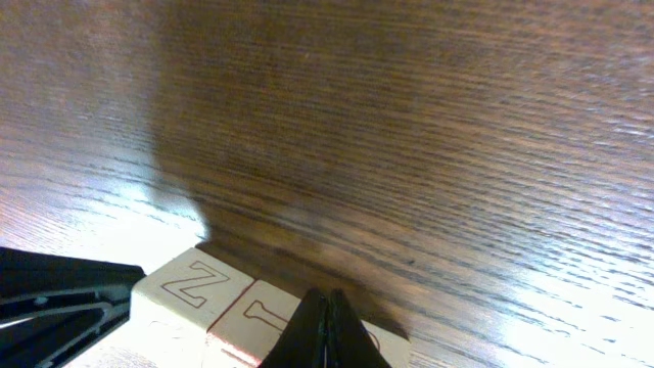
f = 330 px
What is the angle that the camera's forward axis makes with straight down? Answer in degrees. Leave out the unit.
26
